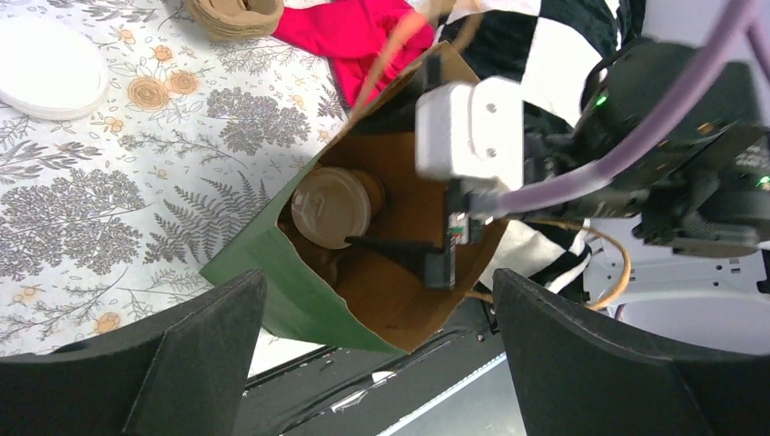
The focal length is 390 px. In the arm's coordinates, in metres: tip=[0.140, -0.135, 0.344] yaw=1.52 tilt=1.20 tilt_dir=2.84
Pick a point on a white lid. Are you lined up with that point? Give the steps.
White lid: pixel (54, 77)
Going straight down, the gripper lands at: (215, 304)
Error right in the image ≈ -0.171 m
Error up in the image ≈ 0.206 m
Image right, in the arm's axes = (cos(yaw), sin(yaw)) = (cos(1.52), sin(1.52)) = (0.051, 0.999)
Image up, in the arm's axes = (-sin(yaw), cos(yaw)) = (-0.999, 0.051)
Move = error right × image right + error up × image up = -0.171 × (0.051, 0.999) + 0.206 × (-0.999, 0.051) = (-0.215, -0.160) m
Goal = tip + move = (0.140, -0.135) + (-0.215, -0.160) = (-0.075, -0.295) m
Length of the move = √((-0.215)² + (-0.160)²) = 0.268 m
Lined up (within 0.02 m)? 0.268 ≥ 0.02, so no
